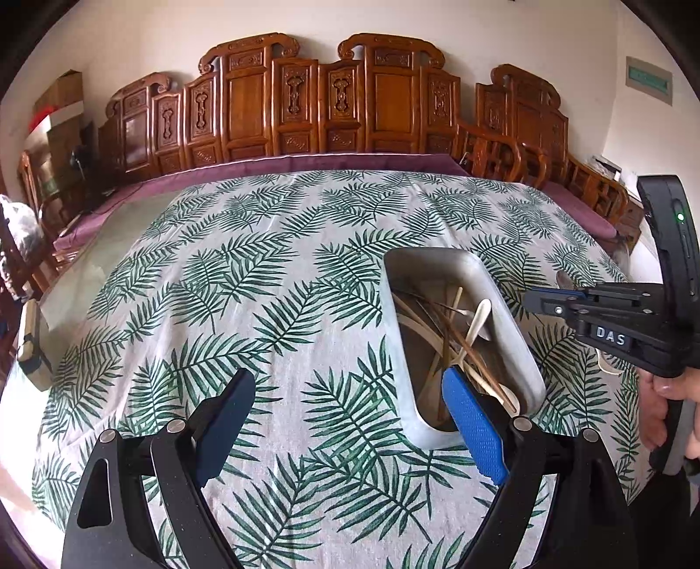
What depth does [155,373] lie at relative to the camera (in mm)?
232

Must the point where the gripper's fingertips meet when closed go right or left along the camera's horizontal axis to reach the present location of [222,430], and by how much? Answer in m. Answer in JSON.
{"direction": "left", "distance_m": 0.046}

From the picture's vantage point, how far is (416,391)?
0.237m

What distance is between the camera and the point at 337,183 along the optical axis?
0.574 meters

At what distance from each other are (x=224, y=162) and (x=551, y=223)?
1.387m

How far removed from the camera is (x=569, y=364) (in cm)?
24.7

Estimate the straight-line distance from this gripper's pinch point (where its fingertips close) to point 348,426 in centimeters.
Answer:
11.2

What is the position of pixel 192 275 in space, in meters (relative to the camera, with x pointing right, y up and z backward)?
(-0.232, 0.034, -0.347)

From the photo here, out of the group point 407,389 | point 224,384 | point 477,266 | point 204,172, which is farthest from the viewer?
point 204,172

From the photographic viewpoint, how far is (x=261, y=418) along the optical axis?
214 mm

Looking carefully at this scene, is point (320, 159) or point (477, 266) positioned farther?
point (320, 159)

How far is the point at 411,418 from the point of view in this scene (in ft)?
0.604

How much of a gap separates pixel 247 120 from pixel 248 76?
0.244 m

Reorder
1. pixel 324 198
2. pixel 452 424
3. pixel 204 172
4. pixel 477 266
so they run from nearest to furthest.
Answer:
pixel 452 424 < pixel 477 266 < pixel 324 198 < pixel 204 172

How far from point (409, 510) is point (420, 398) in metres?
0.104

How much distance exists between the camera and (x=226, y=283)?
33.5cm

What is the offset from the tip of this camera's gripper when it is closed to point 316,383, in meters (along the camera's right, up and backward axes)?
(-0.031, -0.045, -0.112)

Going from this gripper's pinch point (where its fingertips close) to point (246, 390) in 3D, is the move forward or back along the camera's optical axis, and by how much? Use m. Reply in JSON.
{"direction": "back", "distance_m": 0.024}

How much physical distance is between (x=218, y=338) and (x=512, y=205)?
67.6cm

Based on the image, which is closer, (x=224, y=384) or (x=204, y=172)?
(x=224, y=384)

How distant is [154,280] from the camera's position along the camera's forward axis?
336 millimetres

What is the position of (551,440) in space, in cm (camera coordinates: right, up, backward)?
(6.9, -4.8, -6.2)

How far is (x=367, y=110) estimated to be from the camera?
1046 millimetres

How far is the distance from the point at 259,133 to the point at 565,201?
4.901 feet

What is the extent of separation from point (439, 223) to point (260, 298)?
0.333m

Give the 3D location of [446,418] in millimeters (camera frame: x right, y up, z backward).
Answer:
(87, -108, -215)
